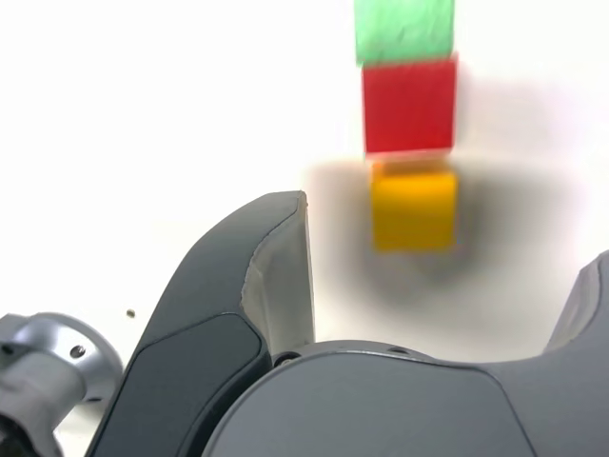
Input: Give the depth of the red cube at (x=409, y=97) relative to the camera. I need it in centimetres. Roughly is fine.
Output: Depth: 16 cm.
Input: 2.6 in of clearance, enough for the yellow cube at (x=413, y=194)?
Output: yes
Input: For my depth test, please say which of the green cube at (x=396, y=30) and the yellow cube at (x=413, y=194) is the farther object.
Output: Looks like the yellow cube.
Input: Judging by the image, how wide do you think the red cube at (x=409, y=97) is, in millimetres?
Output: Around 39 mm, I'd say.
